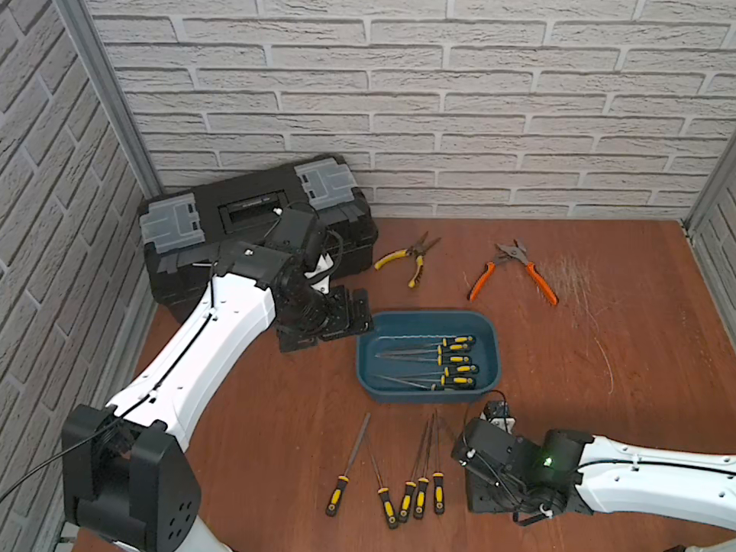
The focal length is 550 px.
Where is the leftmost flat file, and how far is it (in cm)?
(334, 501), 83.8 cm
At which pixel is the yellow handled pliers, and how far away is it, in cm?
(419, 248), 117.3 cm
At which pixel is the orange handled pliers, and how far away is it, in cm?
(505, 254), 116.3 cm
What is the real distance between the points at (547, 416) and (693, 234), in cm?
62.6
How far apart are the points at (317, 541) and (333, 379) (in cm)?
26.5
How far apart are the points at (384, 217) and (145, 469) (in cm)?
90.2
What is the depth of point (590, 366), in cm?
100.7
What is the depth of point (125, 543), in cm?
45.6
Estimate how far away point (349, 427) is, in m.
0.928
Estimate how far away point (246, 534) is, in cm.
82.6
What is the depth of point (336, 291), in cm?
75.7
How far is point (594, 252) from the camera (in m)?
1.190
